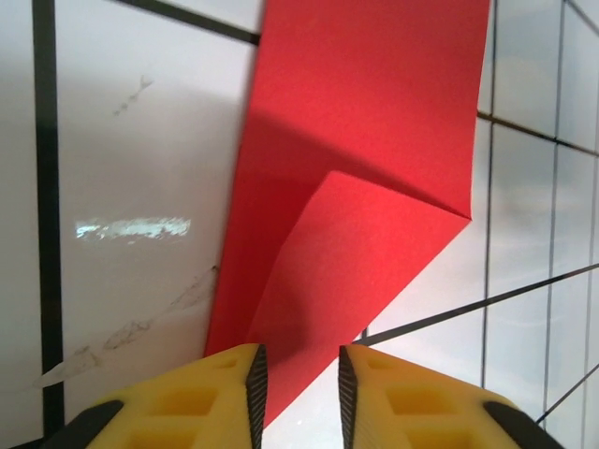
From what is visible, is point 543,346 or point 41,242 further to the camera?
point 543,346

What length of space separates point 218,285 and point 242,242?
0.014m

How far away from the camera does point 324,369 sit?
0.121 m

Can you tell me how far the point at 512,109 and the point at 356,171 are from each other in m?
0.143

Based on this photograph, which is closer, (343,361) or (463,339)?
(343,361)

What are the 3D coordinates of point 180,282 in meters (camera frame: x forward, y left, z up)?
(0.096, 0.031, -0.014)

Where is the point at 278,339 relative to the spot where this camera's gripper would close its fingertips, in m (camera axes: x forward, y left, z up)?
(0.018, 0.007, 0.000)

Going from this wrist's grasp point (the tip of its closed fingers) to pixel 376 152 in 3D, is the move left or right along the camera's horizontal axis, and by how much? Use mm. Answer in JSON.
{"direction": "right", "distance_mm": 27}

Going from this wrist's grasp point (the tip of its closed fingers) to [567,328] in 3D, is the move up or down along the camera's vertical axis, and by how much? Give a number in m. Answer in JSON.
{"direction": "down", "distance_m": 0.048}

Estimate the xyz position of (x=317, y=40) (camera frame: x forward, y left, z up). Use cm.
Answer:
(11.7, -0.6, 5.9)

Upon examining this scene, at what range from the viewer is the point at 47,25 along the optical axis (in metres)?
0.076

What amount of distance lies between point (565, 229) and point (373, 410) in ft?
0.959

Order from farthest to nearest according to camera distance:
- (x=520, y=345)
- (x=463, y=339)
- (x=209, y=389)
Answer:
(x=520, y=345)
(x=463, y=339)
(x=209, y=389)

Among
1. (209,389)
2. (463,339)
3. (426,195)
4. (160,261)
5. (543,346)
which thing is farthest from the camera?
(543,346)

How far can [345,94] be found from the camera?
0.409ft

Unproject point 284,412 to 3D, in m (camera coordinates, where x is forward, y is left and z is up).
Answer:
(0.119, 0.004, -0.060)

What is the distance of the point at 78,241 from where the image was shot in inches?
3.20

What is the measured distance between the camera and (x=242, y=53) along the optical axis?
0.104 meters

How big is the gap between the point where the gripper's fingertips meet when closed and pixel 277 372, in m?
0.022

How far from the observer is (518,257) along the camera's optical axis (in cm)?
22.8

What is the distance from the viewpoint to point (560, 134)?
26.4 cm

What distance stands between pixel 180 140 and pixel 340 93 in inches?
2.26

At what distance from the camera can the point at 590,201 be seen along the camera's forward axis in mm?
317

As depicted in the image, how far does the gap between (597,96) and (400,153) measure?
291mm

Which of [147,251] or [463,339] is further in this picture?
[463,339]

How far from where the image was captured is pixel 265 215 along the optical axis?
108 millimetres

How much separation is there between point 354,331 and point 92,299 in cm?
8.1
